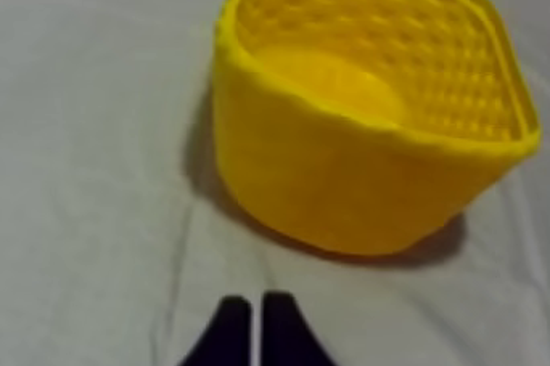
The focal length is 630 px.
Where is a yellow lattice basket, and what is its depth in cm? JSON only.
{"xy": [407, 153], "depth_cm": 28.3}
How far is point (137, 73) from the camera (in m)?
0.422
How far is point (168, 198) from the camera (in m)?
0.353
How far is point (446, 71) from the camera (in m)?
0.450
